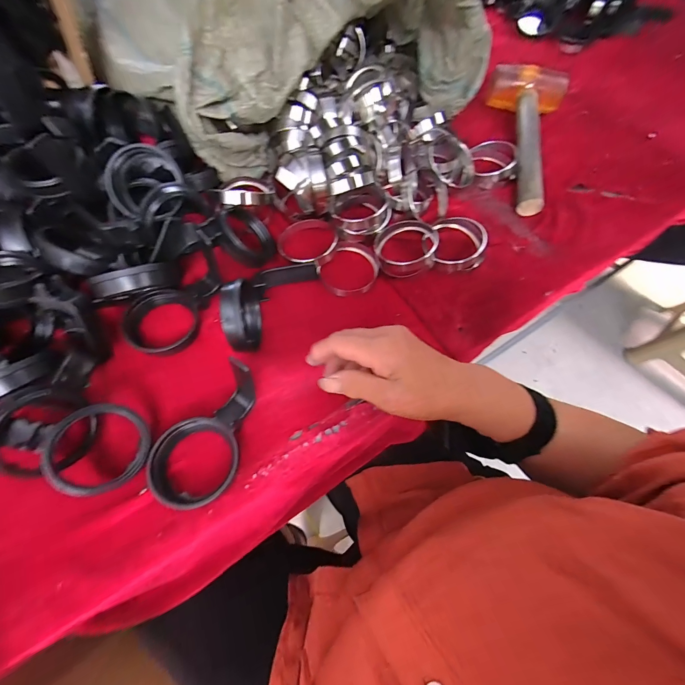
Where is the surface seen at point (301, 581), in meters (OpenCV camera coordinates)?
(-0.048, 0.277, 0.369)

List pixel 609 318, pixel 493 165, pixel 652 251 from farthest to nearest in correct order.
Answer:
1. pixel 609 318
2. pixel 652 251
3. pixel 493 165

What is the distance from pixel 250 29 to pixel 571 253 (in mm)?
462

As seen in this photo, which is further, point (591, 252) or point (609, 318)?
point (609, 318)

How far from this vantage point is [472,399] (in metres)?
0.256

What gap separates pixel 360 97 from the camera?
0.400m

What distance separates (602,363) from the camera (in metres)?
1.088

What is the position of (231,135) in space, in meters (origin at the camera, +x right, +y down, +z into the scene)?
(-0.127, -0.237, 0.364)

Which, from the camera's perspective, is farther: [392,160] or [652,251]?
[652,251]

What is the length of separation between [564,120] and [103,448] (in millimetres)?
780

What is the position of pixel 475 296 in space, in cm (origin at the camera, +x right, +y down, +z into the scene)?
(15.7, -5.4, 37.6)

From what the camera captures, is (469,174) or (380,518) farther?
(469,174)

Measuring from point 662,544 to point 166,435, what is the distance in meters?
0.329

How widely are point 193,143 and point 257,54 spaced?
0.382ft

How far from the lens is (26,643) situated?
0.755ft

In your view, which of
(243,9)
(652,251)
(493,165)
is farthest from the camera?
(652,251)

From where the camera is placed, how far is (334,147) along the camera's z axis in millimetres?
369

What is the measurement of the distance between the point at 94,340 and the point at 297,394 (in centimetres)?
19.2

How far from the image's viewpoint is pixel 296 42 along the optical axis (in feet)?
1.134

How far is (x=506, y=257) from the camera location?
15.86 inches

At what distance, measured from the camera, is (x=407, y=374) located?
234 mm

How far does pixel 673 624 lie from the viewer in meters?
0.140

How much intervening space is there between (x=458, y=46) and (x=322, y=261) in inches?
13.63
